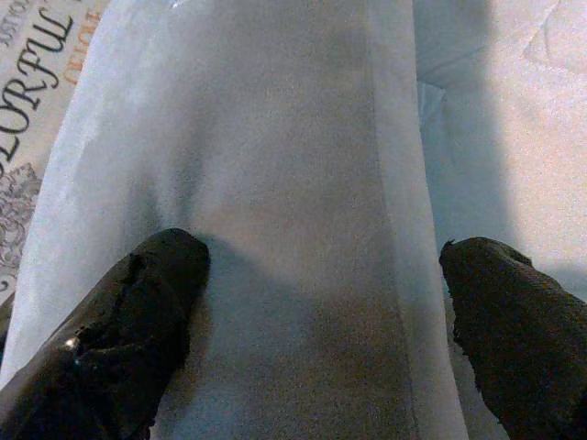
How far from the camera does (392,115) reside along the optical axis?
106mm

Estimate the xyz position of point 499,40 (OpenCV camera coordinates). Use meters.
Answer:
(0.100, -0.087, 0.180)

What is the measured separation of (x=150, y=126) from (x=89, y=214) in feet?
0.113

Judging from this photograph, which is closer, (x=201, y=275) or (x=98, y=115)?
(x=201, y=275)

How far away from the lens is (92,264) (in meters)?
0.111

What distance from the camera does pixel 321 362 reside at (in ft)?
0.280

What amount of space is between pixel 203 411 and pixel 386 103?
93mm

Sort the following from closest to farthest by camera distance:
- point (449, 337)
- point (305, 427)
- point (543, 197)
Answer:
point (305, 427) < point (449, 337) < point (543, 197)

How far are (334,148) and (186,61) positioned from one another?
0.064 meters

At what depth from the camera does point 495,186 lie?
0.154m

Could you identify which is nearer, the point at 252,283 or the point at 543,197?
the point at 252,283

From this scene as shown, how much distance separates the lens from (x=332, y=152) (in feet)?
0.340

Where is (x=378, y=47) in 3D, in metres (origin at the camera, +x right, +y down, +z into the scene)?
(0.026, -0.052, 0.113)

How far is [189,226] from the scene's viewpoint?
0.361ft

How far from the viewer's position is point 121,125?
130mm

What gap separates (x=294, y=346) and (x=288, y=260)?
21 millimetres

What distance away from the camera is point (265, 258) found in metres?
0.099

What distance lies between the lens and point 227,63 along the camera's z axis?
0.398ft

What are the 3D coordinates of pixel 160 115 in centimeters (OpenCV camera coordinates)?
(-4.4, -3.4, 12.3)

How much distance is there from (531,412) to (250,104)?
0.101 metres

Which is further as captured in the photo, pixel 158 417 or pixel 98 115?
pixel 98 115

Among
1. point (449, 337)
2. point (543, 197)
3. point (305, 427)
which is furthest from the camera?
point (543, 197)
